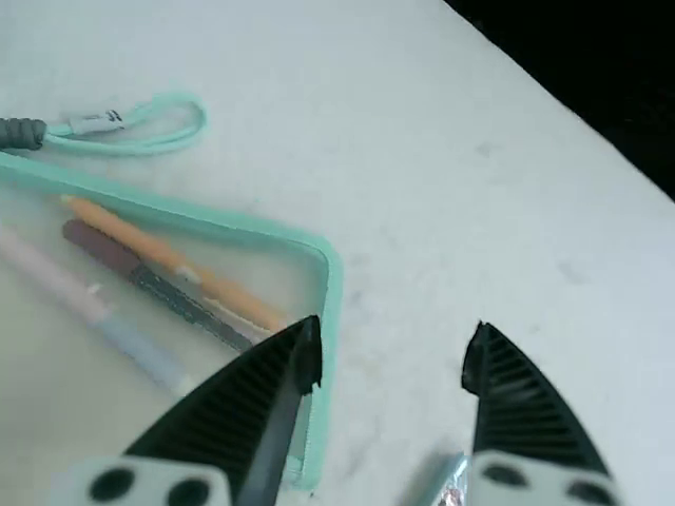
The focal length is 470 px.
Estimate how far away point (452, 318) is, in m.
0.277
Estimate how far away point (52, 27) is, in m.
0.295
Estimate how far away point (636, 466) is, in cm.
27.1
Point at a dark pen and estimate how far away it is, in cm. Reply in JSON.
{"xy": [158, 284], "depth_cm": 23.3}
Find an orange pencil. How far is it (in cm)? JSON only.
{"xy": [173, 263], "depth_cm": 23.6}
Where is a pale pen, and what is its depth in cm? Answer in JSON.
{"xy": [100, 315], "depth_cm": 22.2}
